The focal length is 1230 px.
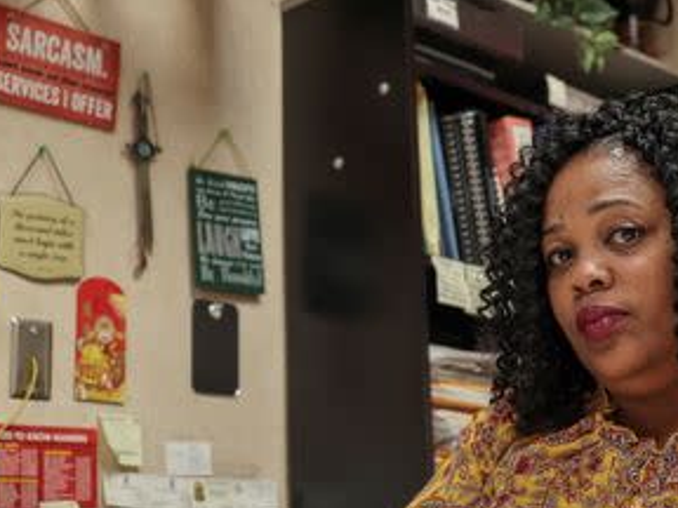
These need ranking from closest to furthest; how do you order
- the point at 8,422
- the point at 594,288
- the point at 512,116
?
the point at 594,288 → the point at 8,422 → the point at 512,116

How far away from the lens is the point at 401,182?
204cm

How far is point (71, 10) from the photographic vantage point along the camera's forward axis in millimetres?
2006

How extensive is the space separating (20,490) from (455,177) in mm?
934

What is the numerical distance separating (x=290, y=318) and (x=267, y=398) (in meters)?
0.15

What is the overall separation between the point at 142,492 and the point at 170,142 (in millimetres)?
599

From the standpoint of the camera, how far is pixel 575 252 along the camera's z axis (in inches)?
55.6

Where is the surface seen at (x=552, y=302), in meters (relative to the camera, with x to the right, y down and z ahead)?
(0.25, 0.06, 1.45)

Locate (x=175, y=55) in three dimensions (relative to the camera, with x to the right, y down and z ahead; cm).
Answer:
(-29, -35, 214)

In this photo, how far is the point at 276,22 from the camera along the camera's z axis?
2342mm

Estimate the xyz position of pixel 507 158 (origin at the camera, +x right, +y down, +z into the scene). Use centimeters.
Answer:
(31, -17, 226)

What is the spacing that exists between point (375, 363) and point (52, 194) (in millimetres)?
589

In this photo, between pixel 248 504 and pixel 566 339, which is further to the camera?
pixel 248 504

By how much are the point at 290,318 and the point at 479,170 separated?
0.43 m

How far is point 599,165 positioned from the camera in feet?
4.69

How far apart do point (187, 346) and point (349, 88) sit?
0.54m

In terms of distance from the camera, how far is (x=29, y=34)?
1.91 m

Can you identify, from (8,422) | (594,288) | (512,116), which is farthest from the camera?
(512,116)

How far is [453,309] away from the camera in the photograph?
2.09m

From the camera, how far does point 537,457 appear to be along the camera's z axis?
1.41 metres

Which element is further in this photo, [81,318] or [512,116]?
[512,116]

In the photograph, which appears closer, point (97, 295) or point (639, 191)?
point (639, 191)

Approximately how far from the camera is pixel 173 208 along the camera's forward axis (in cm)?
206
